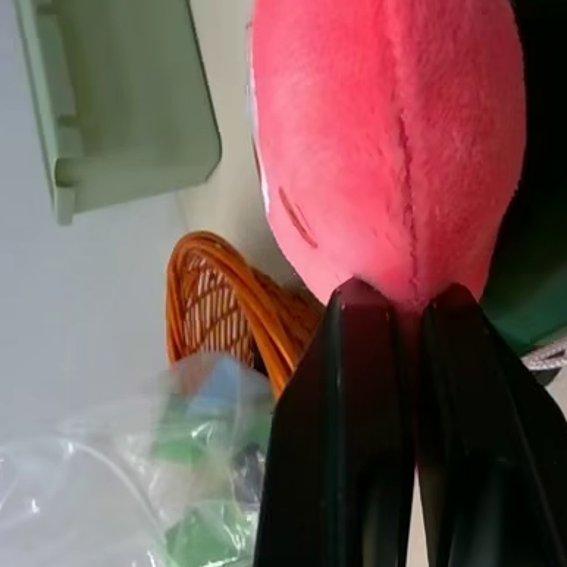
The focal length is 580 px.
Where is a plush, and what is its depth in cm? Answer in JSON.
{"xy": [387, 52], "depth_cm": 7.6}
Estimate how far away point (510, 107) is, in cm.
8.5
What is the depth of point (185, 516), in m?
0.33
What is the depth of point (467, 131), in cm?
7.9
